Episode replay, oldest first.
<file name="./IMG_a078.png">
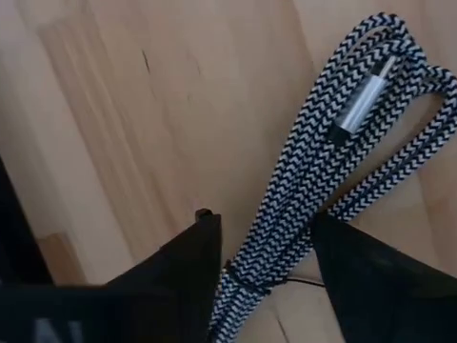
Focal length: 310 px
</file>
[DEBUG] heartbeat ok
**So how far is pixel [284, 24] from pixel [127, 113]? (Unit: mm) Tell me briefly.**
The distance separating pixel [284, 24] and pixel [127, 113] is roughly 57 mm.

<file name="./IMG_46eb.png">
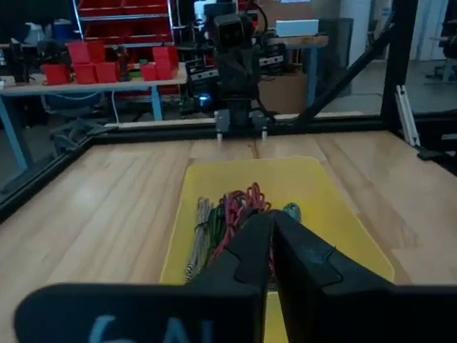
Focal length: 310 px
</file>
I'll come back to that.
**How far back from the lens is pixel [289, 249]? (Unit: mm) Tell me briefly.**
The depth at pixel [289, 249] is 80 mm.

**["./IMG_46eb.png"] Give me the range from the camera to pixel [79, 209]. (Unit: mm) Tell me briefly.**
The distance from the camera to pixel [79, 209] is 494 mm.

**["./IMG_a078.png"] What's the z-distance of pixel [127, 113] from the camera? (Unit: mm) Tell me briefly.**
Judging by eye, pixel [127, 113] is 104 mm from the camera.

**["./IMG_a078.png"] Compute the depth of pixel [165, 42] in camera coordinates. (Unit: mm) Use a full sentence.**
The distance from the camera to pixel [165, 42] comes out to 97 mm.

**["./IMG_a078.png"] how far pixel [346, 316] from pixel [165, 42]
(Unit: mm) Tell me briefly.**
Going straight from pixel [346, 316] to pixel [165, 42] covers 95 mm.

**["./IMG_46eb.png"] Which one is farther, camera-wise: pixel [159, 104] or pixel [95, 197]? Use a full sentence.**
Checking pixel [159, 104] against pixel [95, 197], the farther from the camera turns out to be pixel [159, 104].

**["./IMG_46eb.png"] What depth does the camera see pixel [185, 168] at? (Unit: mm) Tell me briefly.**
The camera is separated from pixel [185, 168] by 608 mm.

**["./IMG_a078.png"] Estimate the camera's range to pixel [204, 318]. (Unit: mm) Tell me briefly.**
Measured from the camera, pixel [204, 318] is 77 mm away.

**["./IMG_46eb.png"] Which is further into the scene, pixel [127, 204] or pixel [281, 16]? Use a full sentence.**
Checking pixel [127, 204] against pixel [281, 16], the farther from the camera turns out to be pixel [281, 16].

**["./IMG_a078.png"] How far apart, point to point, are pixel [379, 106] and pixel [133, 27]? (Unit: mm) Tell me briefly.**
Pixel [379, 106] and pixel [133, 27] sit about 78 mm from each other.

